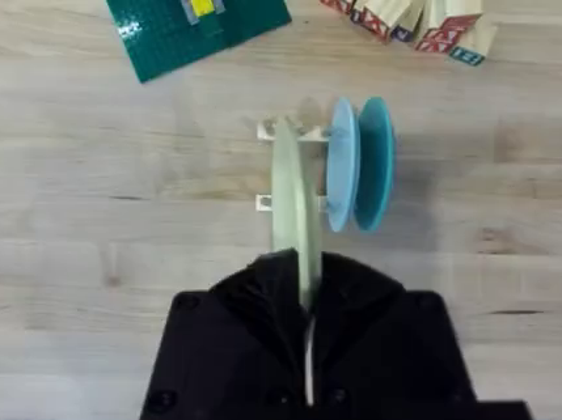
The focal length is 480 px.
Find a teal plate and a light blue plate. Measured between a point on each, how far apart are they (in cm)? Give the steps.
Teal plate: pixel (375, 162), depth ≈ 38.0 cm
Light blue plate: pixel (343, 162), depth ≈ 38.7 cm
Offset across the image ≈ 2.4 cm
Depth offset = 38.7 − 38.0 = 0.7 cm
Distance = √(offset across the image² + depth offset²) = √(2.4² + 0.7²) = 2.5 cm
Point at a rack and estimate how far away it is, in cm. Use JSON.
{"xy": [315, 135], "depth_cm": 45.4}
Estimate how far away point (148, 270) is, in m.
0.478
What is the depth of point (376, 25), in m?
0.431
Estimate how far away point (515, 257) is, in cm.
47.7
